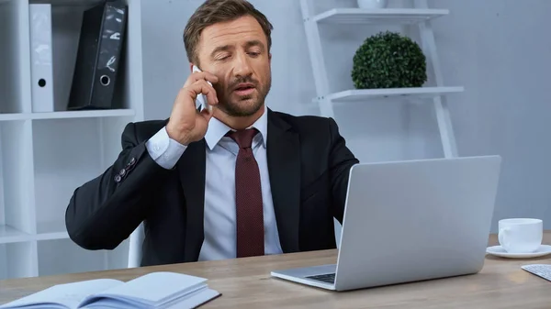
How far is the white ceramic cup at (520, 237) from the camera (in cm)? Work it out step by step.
Edge pixels: (497, 235), (542, 235)
Actual size ≈ 8.9 cm
Apparent size = 542 - 497 = 45 px
Focal length ≈ 1450 px
Depth = focal length · actual size / apparent size = 1450 · 8.9 / 45 = 286.8 cm
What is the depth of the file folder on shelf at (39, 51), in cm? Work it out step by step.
Edge pixels: (40, 4), (43, 111)
Actual size ≈ 27.2 cm
Apparent size = √((43 - 40)² + (111 - 4)²) = 107 px
Depth = focal length · actual size / apparent size = 1450 · 27.2 / 107 = 368.6 cm
